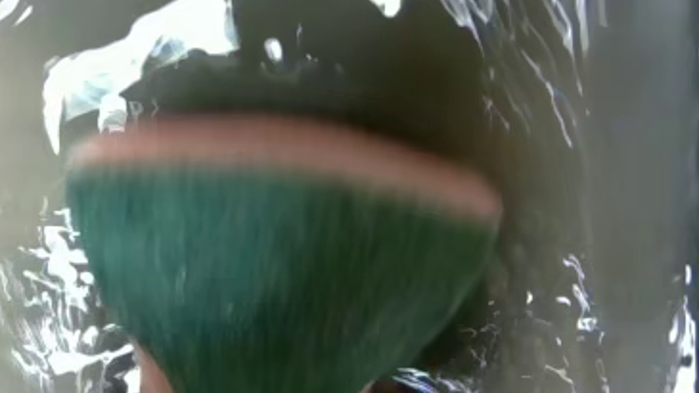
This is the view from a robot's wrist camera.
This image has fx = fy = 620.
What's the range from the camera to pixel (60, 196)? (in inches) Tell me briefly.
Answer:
From the lens, pixel (60, 196) is about 3.7 in away.
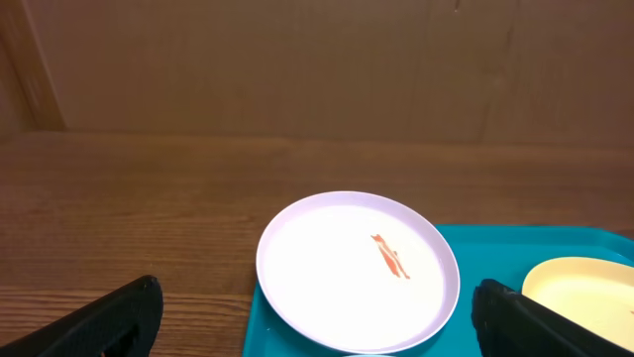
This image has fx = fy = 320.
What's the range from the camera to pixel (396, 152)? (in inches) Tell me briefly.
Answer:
From the lens, pixel (396, 152) is about 22.1 in away.
